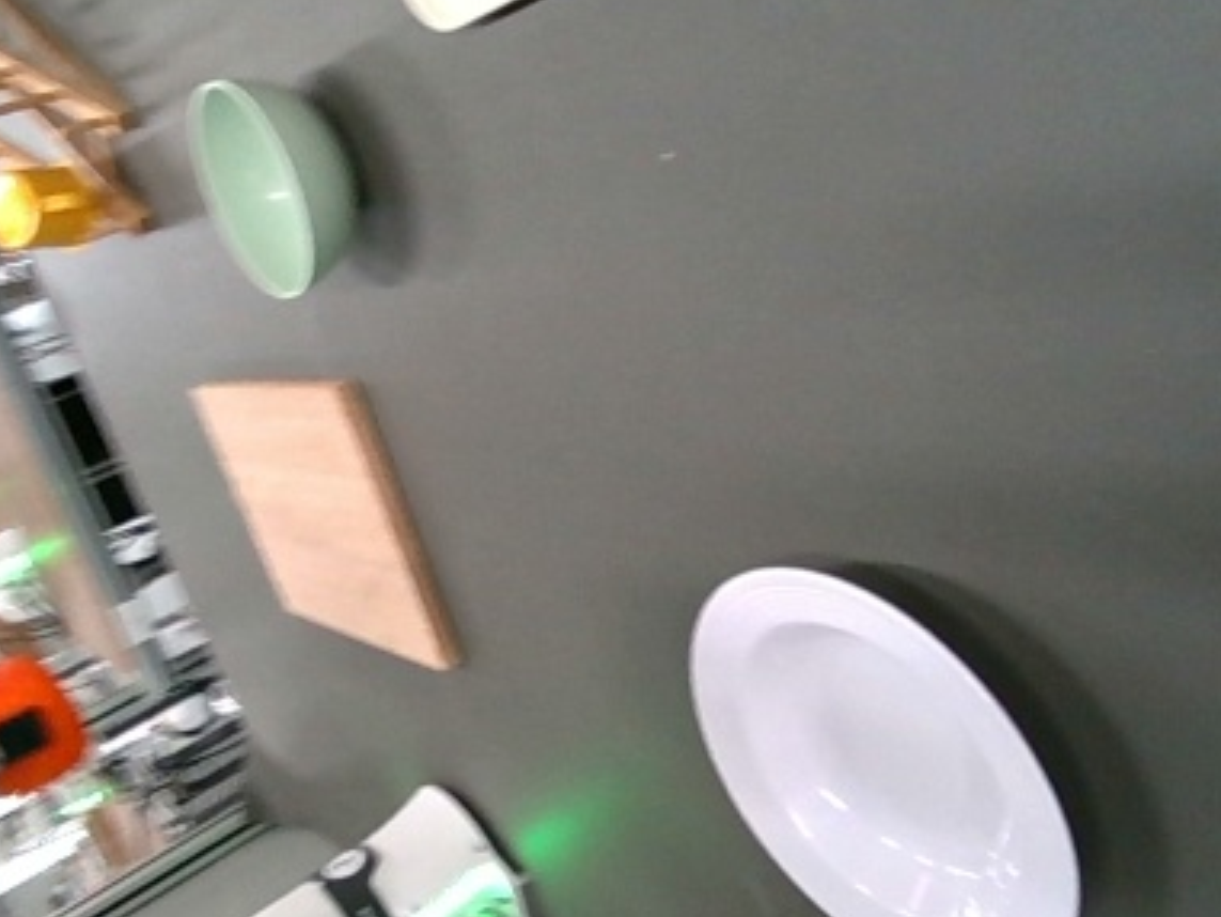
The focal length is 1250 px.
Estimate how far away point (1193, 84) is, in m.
0.346
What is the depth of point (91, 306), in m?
1.362
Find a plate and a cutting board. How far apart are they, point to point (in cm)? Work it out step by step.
Plate: at (876, 767), depth ≈ 59.5 cm
Cutting board: at (299, 447), depth ≈ 100.5 cm
Offset in the image plane ≈ 40.5 cm
Depth offset = 100.5 − 59.5 = 41.0 cm
Total distance = √(offset in the image plane² + depth offset²) = √(40.5² + 41.0²) = 57.6 cm
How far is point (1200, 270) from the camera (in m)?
0.369
